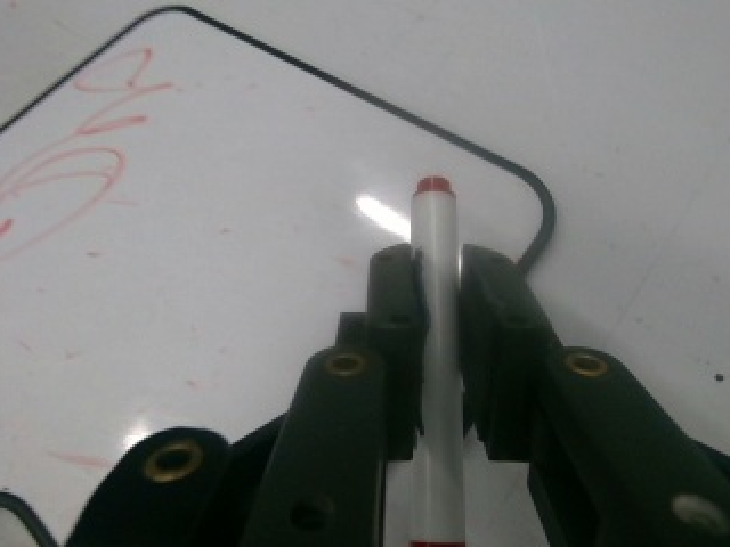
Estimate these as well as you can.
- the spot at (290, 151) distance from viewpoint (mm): 172
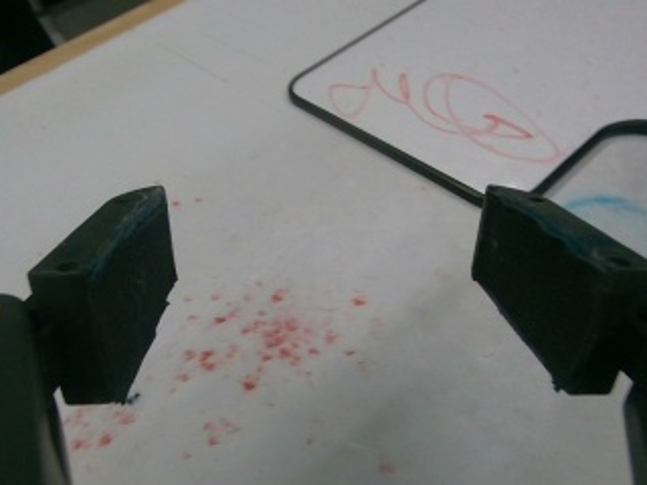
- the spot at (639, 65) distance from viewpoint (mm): 226
